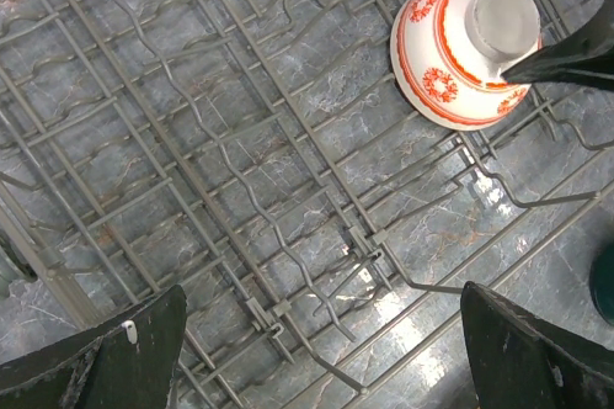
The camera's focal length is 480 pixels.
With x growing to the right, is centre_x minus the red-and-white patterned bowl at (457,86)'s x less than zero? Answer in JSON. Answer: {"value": "yes"}
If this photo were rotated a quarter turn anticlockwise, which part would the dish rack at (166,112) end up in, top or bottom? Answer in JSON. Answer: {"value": "bottom"}
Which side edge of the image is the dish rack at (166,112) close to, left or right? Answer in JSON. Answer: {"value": "left"}
